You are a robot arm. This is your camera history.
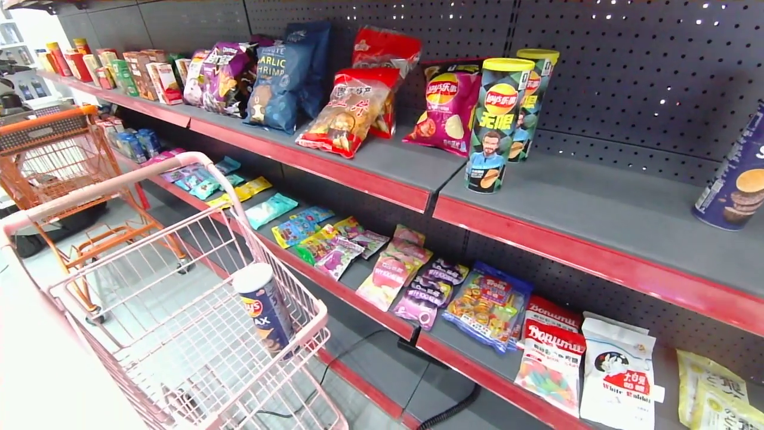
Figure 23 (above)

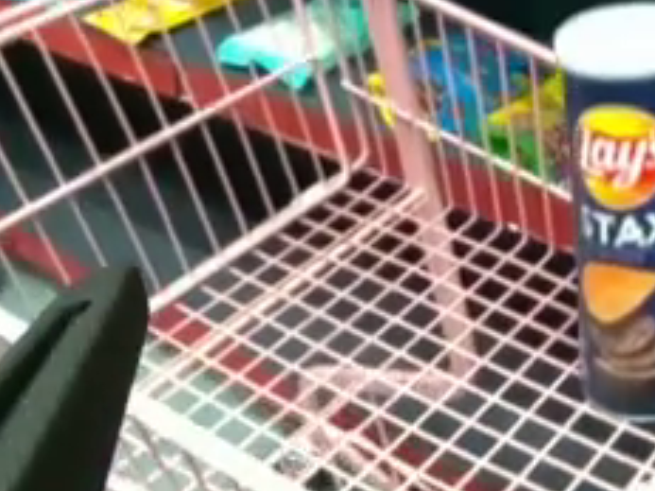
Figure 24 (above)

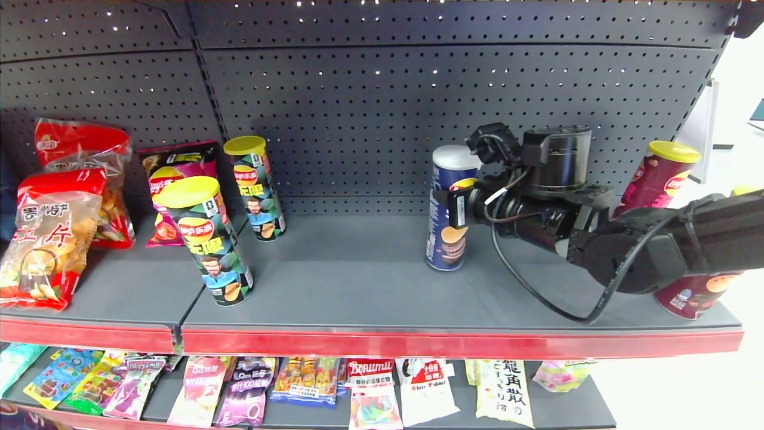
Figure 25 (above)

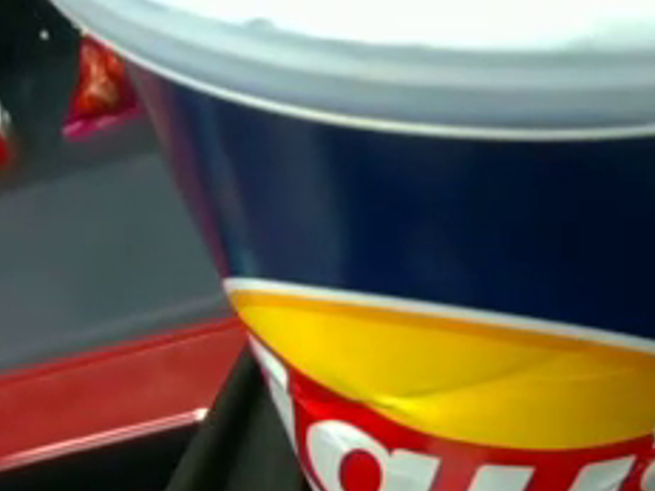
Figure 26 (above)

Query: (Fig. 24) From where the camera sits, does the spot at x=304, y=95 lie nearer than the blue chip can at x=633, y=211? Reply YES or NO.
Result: NO
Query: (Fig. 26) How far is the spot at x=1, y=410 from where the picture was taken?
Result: about 0.391 m
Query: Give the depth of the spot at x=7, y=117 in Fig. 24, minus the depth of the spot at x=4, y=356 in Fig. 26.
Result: 1.307 m
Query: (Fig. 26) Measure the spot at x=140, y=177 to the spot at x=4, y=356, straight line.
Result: about 0.124 m
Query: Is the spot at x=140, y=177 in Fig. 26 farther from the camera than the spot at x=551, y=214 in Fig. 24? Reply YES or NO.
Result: NO
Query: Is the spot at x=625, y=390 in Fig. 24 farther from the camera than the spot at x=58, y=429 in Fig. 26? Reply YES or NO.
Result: YES
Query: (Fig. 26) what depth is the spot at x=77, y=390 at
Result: about 0.384 m
